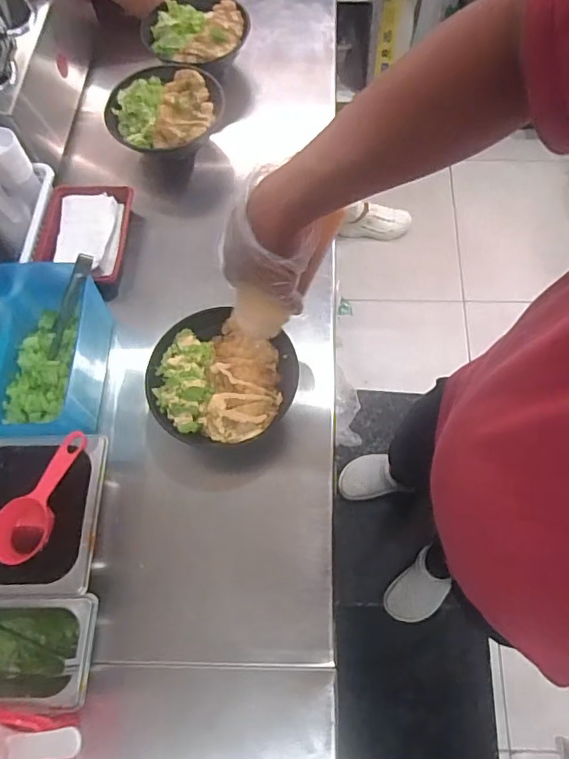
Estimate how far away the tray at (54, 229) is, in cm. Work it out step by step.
Opposite edges: (116, 186), (96, 281)
Real size ≈ 14.6 cm
Size in pixels = √((116 − 96)² + (281 − 186)²) = 97 px
Focal length ≈ 510 px
Depth = focal length × real size / size in pixels = 510 × 14.6 / 97 = 76.8 cm
